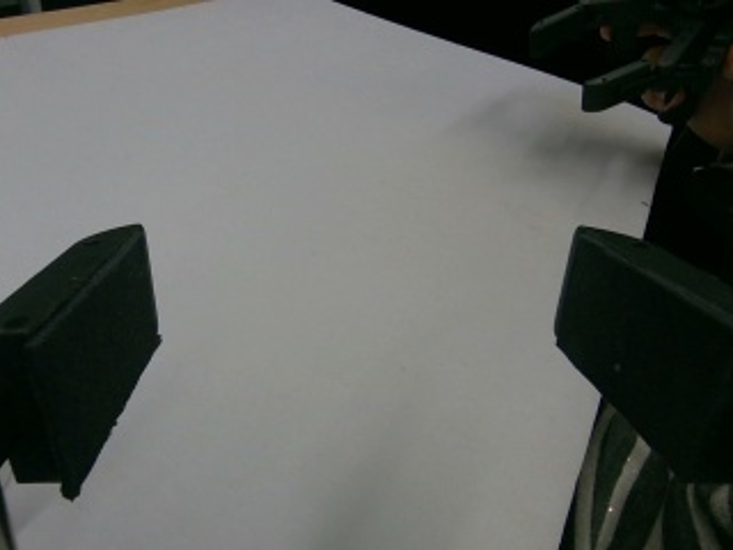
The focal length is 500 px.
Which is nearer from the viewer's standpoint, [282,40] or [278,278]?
[278,278]

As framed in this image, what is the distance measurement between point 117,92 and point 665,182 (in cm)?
45.4

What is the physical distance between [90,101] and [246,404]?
0.28 metres

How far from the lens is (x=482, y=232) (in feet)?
1.03

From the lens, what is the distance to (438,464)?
187mm

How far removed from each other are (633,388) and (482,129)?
0.39 metres

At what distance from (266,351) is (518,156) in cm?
29.0

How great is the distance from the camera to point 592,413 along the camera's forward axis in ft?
0.72

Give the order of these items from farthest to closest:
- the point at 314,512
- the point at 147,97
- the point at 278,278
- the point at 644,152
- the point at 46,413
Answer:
the point at 644,152 → the point at 147,97 → the point at 278,278 → the point at 314,512 → the point at 46,413

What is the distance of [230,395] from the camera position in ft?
0.62

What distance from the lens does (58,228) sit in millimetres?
240

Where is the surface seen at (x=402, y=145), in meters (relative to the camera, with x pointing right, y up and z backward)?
(0.026, 0.099, -0.386)

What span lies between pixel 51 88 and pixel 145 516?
337 millimetres

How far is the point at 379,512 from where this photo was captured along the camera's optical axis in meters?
0.17

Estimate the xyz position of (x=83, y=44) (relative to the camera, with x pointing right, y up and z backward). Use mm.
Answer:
(-257, 210, -425)

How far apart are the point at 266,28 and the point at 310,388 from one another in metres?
0.50

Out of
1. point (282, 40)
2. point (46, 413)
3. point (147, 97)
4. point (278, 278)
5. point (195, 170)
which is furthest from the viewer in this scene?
point (282, 40)

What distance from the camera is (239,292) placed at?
0.23 m

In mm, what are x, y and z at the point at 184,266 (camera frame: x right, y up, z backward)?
(-90, 4, -238)

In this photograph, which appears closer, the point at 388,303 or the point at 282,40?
the point at 388,303

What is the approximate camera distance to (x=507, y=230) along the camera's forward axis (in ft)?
1.06

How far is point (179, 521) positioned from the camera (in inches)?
5.95

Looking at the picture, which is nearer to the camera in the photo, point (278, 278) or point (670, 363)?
point (670, 363)
